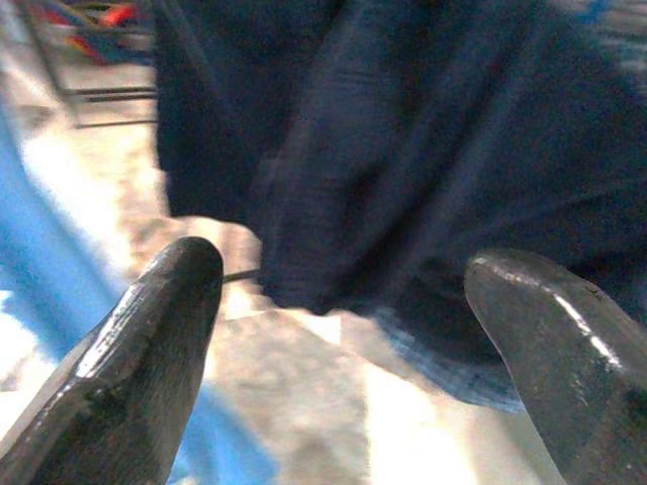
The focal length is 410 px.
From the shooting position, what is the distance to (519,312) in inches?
3.16

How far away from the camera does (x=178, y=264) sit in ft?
0.265

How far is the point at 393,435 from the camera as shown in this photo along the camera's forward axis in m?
0.793

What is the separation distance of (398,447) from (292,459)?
206mm

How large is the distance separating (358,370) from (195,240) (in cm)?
82.1

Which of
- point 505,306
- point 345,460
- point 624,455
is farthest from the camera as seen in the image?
point 345,460

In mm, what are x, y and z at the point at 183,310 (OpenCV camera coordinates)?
(-25, 12, 73)

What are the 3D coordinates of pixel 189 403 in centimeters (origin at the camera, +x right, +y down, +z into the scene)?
(-2.6, 3.1, 7.9)

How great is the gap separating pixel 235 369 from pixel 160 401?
2.646 feet

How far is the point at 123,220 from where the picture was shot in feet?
3.214

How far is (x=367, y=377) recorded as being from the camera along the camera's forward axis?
857 millimetres

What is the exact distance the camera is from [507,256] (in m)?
0.090

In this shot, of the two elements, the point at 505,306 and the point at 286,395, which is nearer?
the point at 505,306

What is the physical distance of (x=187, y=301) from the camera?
75 mm

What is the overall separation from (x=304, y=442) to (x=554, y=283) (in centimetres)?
77.8

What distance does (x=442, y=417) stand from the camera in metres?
0.833

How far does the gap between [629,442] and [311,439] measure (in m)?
0.786

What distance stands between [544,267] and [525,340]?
15 millimetres

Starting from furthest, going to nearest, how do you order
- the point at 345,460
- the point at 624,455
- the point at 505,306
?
the point at 345,460
the point at 505,306
the point at 624,455

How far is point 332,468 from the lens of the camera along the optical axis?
735 millimetres

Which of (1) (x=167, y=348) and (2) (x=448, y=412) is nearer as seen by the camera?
(1) (x=167, y=348)

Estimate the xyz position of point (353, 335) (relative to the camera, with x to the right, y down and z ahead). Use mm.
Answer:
(63, 206, 910)

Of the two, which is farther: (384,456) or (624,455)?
(384,456)
